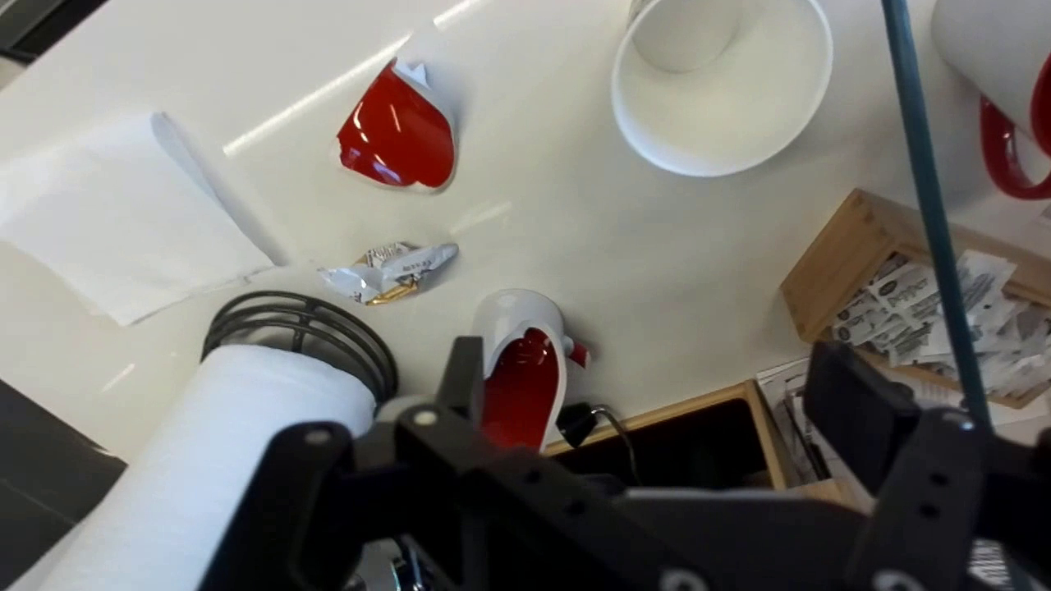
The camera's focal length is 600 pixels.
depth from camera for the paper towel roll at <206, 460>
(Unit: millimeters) about 378 millimeters
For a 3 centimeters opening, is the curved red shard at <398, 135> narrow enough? no
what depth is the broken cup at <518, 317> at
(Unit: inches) about 17.2 inches
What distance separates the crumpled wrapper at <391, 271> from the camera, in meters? about 0.413 meters
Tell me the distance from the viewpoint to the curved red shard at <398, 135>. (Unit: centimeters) about 37.0 centimeters
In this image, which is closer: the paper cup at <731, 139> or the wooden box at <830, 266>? the paper cup
